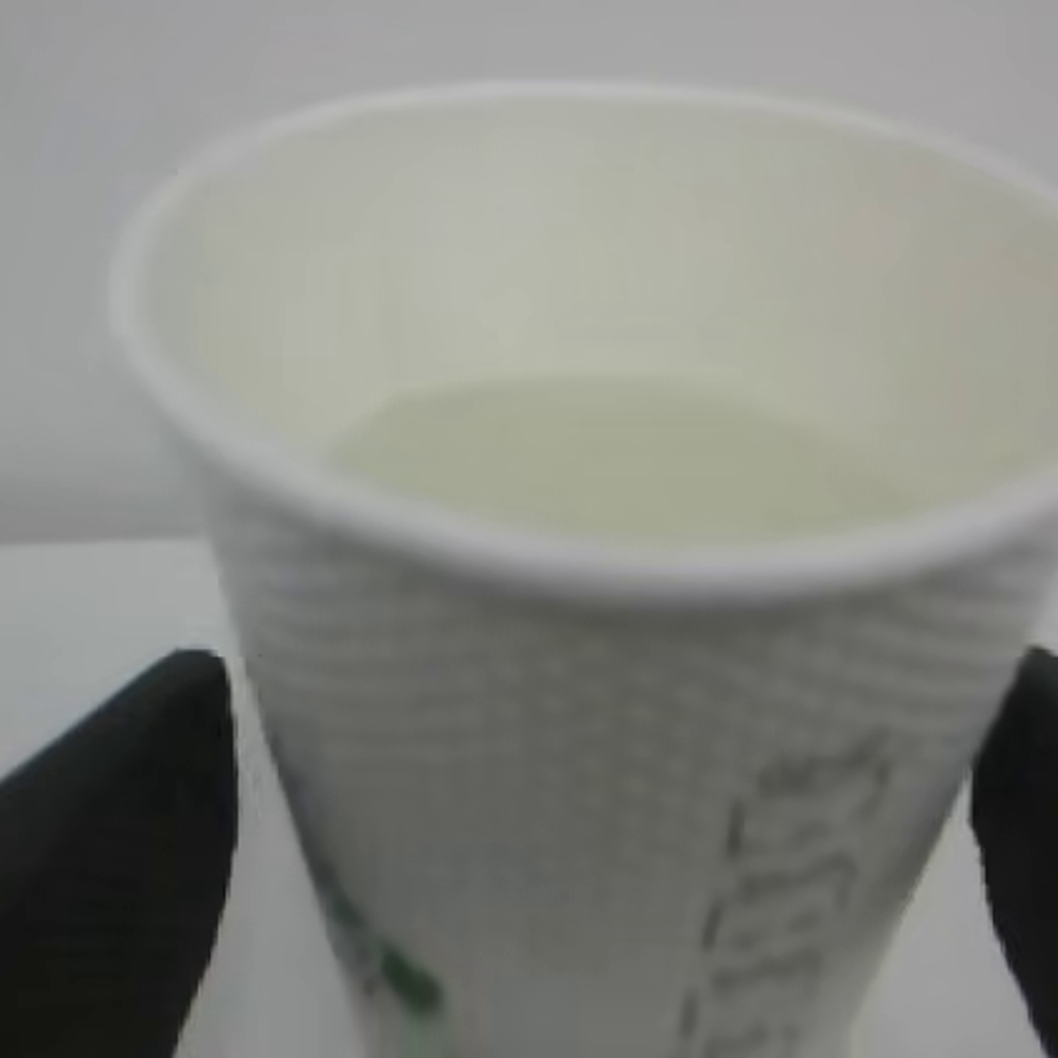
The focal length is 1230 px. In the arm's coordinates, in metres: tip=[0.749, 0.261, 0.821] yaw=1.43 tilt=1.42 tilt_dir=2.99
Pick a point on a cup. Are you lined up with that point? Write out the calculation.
Cup: pixel (630, 683)
Going straight down, the gripper lands: below the image
Error right in the image ≈ -0.001 m
Error up in the image ≈ -0.033 m, after correcting for the viewing angle (in raw pixels, the point is above the landing spot)
Image right, in the arm's axes = (cos(yaw), sin(yaw)) = (cos(1.43), sin(1.43)) = (0.140, 0.990)
Image up, in the arm's axes = (-sin(yaw), cos(yaw)) = (-0.990, 0.140)
Move = error right * image right + error up * image up = -0.001 * (0.140, 0.990) + (-0.033) * (-0.990, 0.140) = (0.033, -0.006) m
New position = tip + move = (0.749, 0.261) + (0.033, -0.006) = (0.782, 0.255) m
Distance to move = sqrt(0.033^2 + (-0.006)^2) = 0.034 m
Lined up (within 0.02 m)? 0.034 >= 0.02, so no
